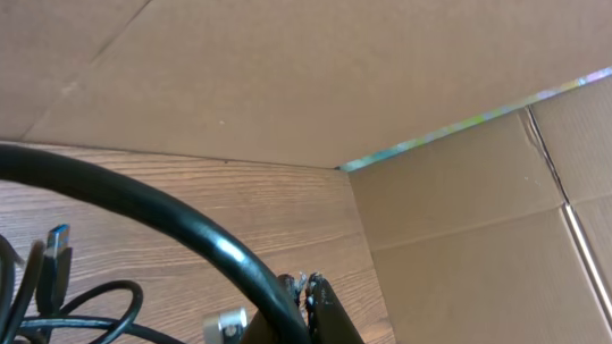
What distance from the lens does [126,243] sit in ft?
1.49

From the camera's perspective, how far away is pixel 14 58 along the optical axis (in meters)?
0.28

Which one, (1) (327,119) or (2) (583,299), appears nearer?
(1) (327,119)

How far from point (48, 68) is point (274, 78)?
21.4cm

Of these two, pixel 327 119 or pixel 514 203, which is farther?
pixel 514 203

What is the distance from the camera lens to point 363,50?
40.5 cm

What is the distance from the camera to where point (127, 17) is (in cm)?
27.5

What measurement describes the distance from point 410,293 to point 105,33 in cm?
83.0

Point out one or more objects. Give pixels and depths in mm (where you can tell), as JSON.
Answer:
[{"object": "blue-tipped plug", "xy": [57, 257]}, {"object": "cardboard wall", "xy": [454, 84], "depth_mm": 557}]

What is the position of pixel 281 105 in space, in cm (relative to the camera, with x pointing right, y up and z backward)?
(-3.3, 8.9, -49.0)

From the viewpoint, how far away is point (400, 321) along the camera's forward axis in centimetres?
90.0

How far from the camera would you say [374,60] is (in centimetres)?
43.2

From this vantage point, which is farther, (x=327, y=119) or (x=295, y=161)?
(x=295, y=161)

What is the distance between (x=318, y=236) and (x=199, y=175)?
1.023ft

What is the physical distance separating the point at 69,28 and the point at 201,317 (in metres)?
0.39

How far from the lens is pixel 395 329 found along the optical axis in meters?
0.90

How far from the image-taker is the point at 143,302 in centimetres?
44.7

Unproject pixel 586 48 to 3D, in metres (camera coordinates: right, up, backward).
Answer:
(0.421, 0.186, -0.542)
